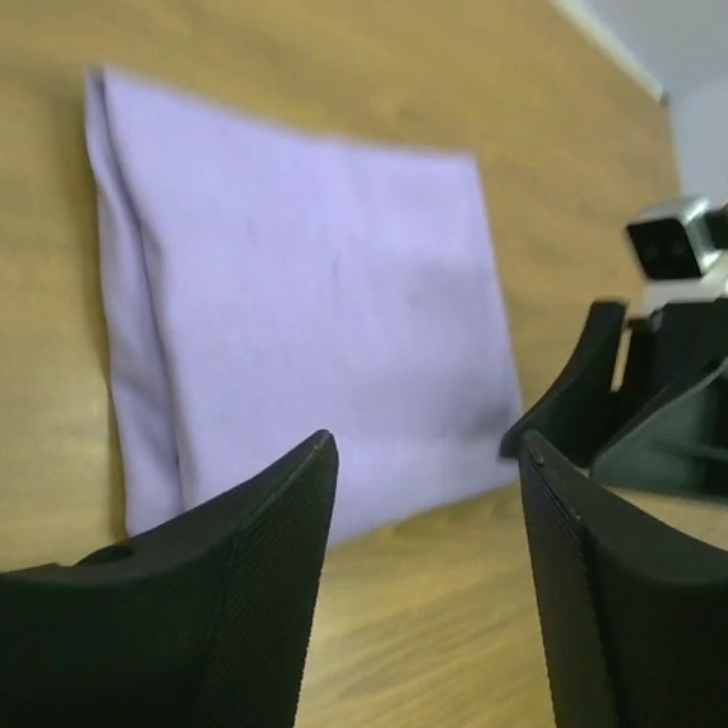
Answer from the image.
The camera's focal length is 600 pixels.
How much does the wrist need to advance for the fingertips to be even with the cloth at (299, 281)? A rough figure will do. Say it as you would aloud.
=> six inches
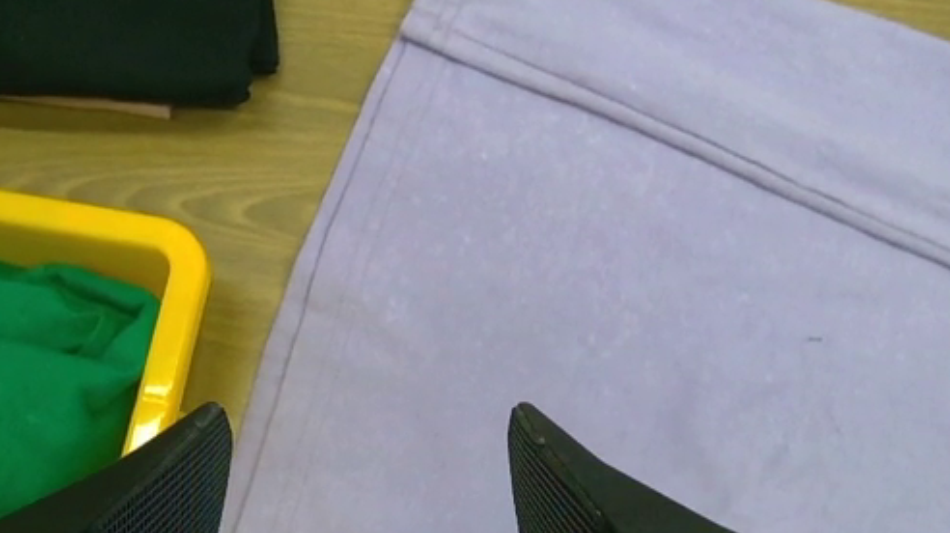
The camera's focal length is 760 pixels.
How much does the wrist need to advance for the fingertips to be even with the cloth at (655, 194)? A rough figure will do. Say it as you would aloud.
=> seven inches
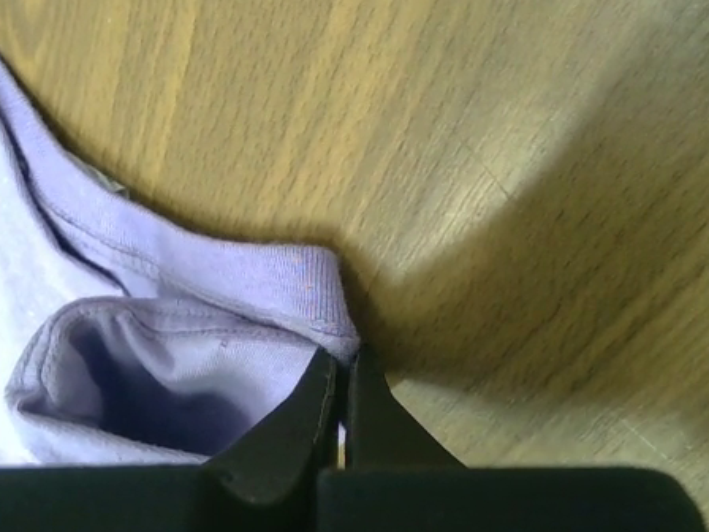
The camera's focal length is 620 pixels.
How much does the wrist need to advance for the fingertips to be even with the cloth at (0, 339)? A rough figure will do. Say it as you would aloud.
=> two inches
